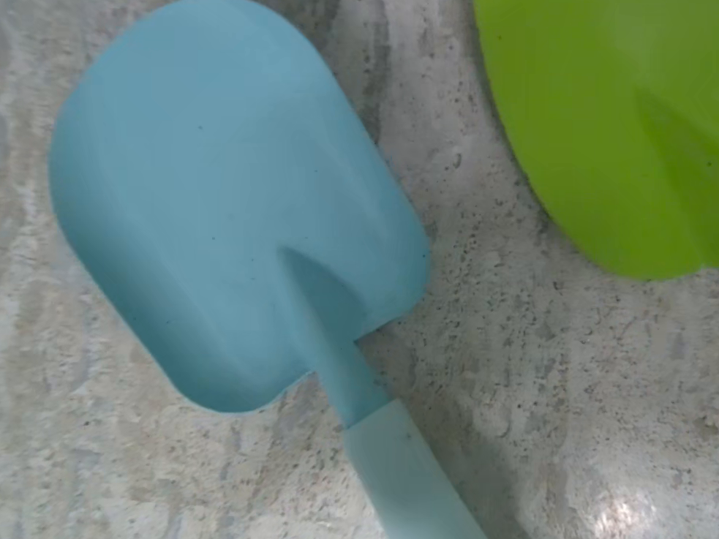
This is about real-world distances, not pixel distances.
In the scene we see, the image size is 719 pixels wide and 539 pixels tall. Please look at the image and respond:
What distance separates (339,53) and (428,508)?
104 millimetres

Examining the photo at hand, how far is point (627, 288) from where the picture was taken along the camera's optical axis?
0.115 meters

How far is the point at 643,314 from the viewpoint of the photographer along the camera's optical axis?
11.4cm

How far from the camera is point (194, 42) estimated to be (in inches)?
4.83

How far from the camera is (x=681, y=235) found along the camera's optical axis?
0.107 m

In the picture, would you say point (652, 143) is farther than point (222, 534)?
No

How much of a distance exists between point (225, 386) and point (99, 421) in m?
0.038

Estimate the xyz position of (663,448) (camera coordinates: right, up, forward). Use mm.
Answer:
(78, -43, 113)

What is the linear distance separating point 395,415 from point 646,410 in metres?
0.064

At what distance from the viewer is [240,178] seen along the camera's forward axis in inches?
5.01

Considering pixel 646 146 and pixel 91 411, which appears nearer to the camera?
pixel 646 146

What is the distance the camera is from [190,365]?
13.0 cm

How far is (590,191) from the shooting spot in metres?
0.111

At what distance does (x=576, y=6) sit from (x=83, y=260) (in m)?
0.128

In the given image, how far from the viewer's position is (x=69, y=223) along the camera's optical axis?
131mm

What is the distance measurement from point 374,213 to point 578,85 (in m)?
0.056

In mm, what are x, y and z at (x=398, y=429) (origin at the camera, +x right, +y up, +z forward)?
(10, -34, 111)

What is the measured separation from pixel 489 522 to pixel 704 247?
83mm

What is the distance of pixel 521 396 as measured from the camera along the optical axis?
12.0cm

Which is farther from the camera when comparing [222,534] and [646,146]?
[222,534]

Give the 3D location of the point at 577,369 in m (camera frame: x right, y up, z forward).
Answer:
(0.056, -0.024, 0.117)
